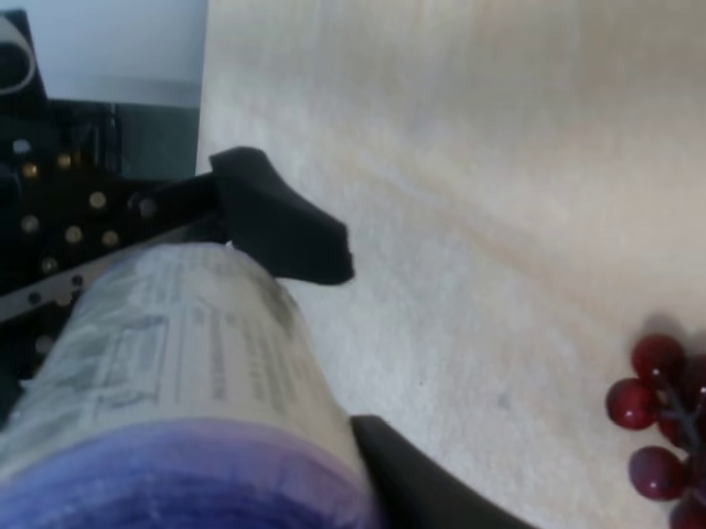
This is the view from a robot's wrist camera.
what depth is the point at (680, 430) at
No need to be exact.
0.22 m

what depth is the point at (586, 165) at
No need to be exact.
0.26 m

what depth is the point at (586, 428) at
No need to be exact.
0.27 m

